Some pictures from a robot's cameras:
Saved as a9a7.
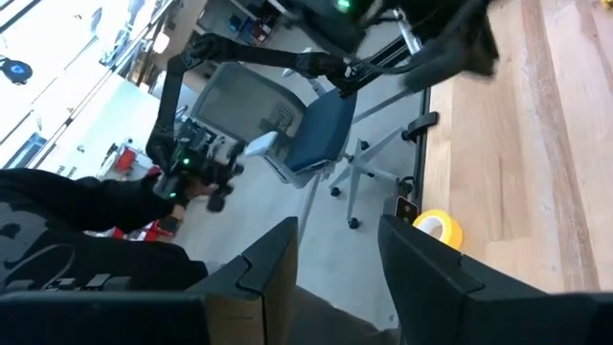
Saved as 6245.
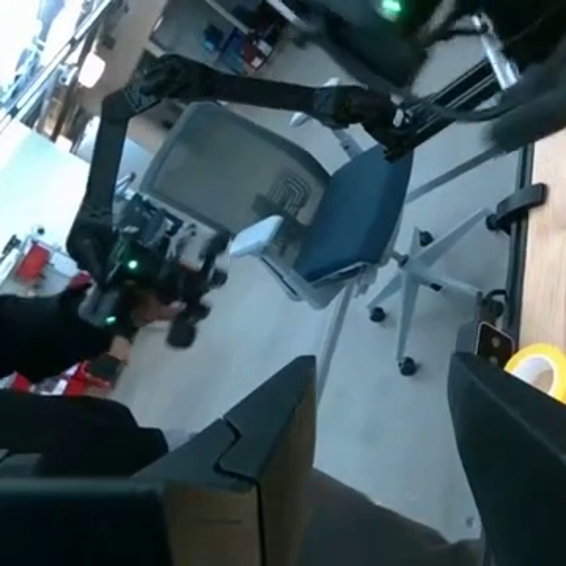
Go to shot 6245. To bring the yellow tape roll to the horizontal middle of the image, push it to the left.
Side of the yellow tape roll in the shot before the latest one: right.
